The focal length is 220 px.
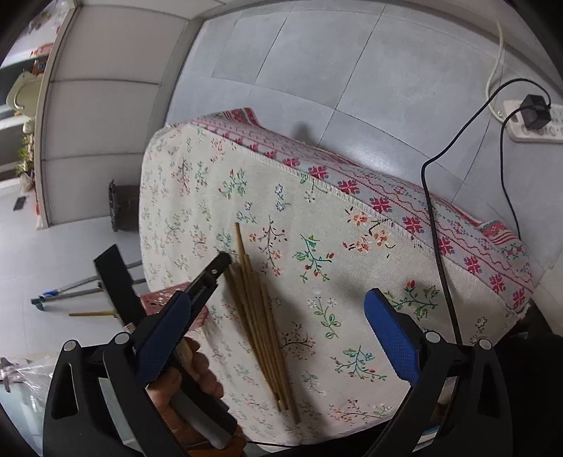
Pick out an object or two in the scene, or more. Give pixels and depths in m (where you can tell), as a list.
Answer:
- power strip [539, 135]
- floral tablecloth [317, 266]: 0.181 m

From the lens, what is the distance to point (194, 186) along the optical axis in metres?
0.303

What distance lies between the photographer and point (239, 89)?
0.584 metres

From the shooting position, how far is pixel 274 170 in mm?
191

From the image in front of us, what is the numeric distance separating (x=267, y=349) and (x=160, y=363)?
19.7cm

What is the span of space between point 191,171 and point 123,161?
1.024 m

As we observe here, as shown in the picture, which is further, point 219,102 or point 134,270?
point 134,270

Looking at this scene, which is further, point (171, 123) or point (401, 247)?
point (171, 123)

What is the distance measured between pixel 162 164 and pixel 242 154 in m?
0.257

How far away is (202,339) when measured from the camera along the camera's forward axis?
0.388 metres

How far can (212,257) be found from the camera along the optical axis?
29.1 cm

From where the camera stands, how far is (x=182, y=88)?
2.759 feet

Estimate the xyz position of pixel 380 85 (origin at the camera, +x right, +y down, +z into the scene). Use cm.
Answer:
(20.7, -29.6, 32.6)

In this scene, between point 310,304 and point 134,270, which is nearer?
point 310,304

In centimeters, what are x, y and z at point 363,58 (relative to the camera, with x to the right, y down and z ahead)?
(18.5, -37.6, 32.9)

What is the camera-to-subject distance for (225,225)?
26.0 centimetres

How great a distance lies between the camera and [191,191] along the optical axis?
1.020 feet

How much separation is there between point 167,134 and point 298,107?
0.311 m
